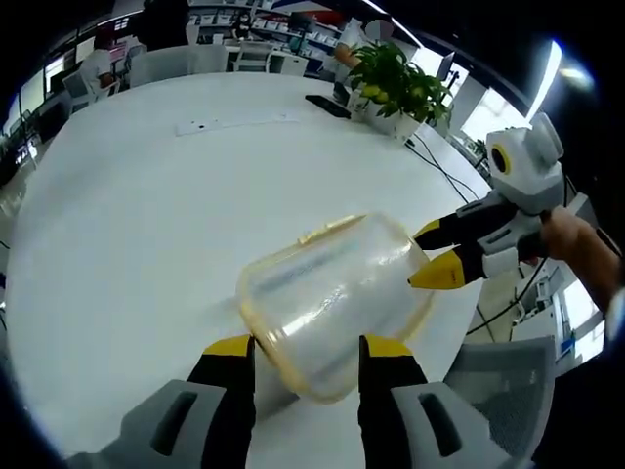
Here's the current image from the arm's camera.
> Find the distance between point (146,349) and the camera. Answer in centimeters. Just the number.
12.4
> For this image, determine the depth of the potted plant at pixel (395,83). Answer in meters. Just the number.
0.456
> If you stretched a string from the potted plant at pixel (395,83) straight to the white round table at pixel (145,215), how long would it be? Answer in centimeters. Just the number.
70.6
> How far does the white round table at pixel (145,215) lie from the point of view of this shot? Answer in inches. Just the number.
7.6
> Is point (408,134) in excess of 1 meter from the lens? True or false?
False.
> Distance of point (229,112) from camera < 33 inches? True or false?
True.
